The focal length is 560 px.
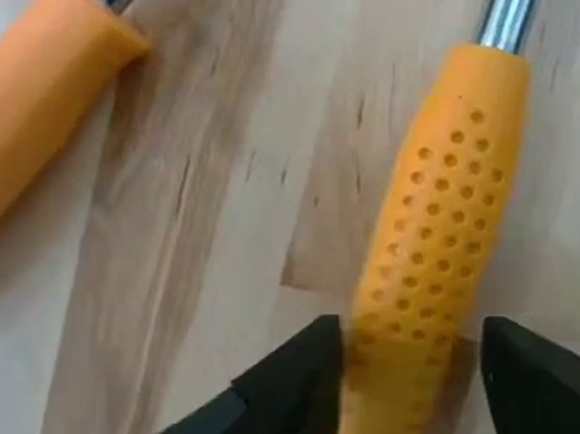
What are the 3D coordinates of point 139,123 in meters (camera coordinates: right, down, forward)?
(-0.032, -0.020, 0.127)

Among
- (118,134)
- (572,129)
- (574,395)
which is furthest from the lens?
(118,134)

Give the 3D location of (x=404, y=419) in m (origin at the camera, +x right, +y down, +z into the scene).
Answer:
(0.022, 0.039, 0.102)

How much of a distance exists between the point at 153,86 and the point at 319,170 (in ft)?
0.13

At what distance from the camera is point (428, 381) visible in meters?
0.10

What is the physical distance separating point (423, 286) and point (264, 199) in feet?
0.13

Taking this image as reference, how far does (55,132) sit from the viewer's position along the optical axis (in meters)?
0.12

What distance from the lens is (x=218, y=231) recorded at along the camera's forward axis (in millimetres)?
124

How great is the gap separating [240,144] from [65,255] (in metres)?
0.05

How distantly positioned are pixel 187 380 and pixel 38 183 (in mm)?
55

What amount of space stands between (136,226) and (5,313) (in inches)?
1.47

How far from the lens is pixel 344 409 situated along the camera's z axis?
0.10 metres

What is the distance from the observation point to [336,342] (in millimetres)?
93

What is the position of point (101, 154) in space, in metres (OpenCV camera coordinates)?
(-0.040, -0.013, 0.129)

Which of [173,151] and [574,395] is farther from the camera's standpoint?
[173,151]

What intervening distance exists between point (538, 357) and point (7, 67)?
0.11m

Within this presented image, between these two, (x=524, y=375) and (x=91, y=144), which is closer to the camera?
(x=524, y=375)

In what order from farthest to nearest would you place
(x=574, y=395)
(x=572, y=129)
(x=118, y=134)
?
(x=118, y=134)
(x=572, y=129)
(x=574, y=395)

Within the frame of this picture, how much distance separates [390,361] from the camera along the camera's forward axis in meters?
0.10

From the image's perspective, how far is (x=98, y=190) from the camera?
0.425 ft

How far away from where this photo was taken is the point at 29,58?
112 mm

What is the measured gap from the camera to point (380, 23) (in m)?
0.12
